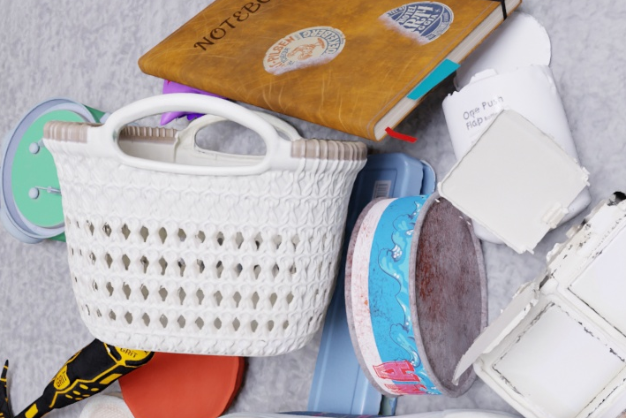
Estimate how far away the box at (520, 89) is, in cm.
53.7
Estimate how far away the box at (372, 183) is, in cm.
59.7
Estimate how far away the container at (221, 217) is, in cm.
52.8
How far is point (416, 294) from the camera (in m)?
0.495
